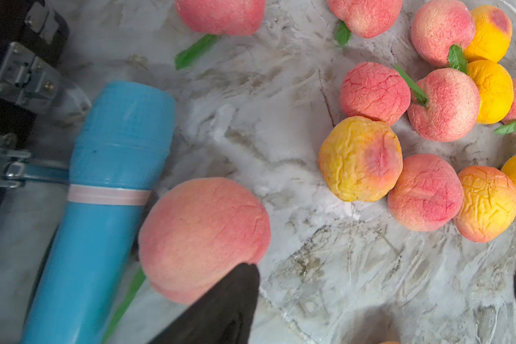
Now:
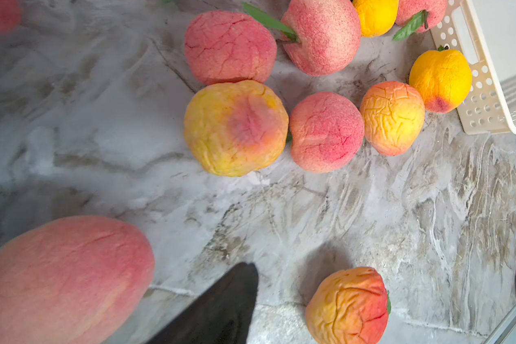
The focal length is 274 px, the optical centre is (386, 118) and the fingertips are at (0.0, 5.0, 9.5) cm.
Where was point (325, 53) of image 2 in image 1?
[449, 122]
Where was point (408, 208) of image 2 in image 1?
[470, 306]
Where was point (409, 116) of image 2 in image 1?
[506, 207]
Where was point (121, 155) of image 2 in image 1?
[266, 146]
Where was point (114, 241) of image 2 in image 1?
[256, 213]
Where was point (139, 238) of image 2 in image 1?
[268, 219]
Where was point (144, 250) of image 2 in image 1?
[268, 232]
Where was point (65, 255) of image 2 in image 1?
[228, 208]
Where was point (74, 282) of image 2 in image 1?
[226, 233]
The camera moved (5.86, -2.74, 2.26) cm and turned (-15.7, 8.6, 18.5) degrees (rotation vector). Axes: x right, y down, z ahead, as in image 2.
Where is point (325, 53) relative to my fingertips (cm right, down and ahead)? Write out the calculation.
Match in image 1: (449, 122)
Lens distortion: small
With the camera's turn undone = (449, 122) rotated by (15.7, -8.6, -18.5) degrees = (395, 33)
Shift in x = 395 - 325 = 70 px
Pixels from centre = 395 - 386 = 9 px
Depth = (focal length * move right - pixels from centre * move ahead) / shift = (274 * 5.86 - 9 * 2.26) / 70 = (1605.64 - 20.34) / 70 = 1585.3 / 70 = 22.6 cm
Right of the camera: about -5.0 cm
Down from the camera: about -5.1 cm
From the fingertips = (right, down, depth) - fingertips = (-5.0, -5.1, 22.6) - (0.0, 5.0, 9.5) = (-5.0, -10.1, 13.1) cm
Would closing now pinch that exact spot? no
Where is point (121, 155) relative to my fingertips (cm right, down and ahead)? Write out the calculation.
Match in image 1: (266, 146)
Lens distortion: small
With the camera's turn undone = (266, 146) rotated by (15.7, -8.6, -18.5) degrees = (219, 117)
Shift in x = 219 - 121 = 98 px
Pixels from centre = 219 - 386 = -167 px
Depth = (focal length * move right - pixels from centre * move ahead) / shift = (274 * 5.86 - (-167) * 2.26) / 98 = (1605.64 - (-377.42)) / 98 = 1983.06 / 98 = 20.2 cm
Right of the camera: about -19.5 cm
Down from the camera: about 2.5 cm
From the fingertips = (right, down, depth) - fingertips = (-19.5, 2.5, 20.2) - (0.0, 5.0, 9.5) = (-19.5, -2.5, 10.7) cm
Would closing now pinch that exact spot? no
